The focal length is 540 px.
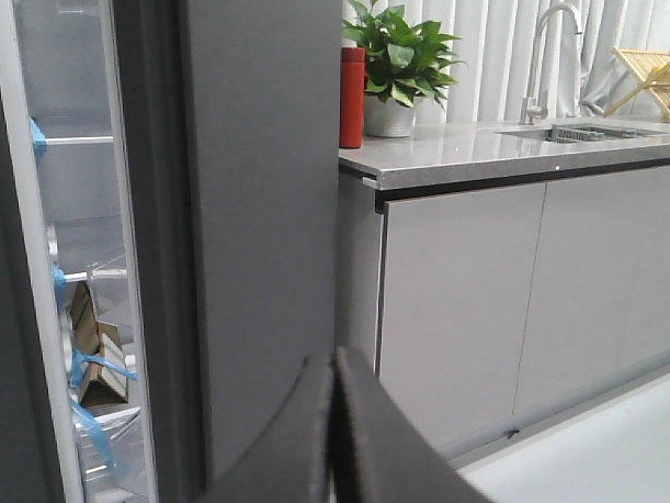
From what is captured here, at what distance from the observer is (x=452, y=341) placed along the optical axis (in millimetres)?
1331

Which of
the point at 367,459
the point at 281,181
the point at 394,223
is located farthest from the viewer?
the point at 394,223

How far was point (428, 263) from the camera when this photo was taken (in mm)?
1210

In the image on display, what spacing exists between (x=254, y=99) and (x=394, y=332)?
0.655 metres

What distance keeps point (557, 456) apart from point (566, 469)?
4.8 cm

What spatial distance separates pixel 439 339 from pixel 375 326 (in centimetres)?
20.9

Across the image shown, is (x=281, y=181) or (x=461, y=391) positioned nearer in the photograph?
(x=281, y=181)

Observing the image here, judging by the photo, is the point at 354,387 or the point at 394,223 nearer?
the point at 354,387

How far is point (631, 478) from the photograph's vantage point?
1451mm

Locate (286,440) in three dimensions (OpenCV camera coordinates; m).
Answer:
(-0.007, 0.028, 0.080)

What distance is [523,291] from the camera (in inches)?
56.53

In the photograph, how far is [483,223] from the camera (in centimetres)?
127.9

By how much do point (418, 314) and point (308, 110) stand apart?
60.5 centimetres

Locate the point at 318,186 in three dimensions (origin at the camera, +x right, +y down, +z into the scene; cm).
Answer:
(-2.6, -10.4, 85.1)

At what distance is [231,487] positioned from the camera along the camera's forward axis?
6.9cm

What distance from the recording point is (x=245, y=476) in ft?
0.234

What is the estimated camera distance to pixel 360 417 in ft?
0.283
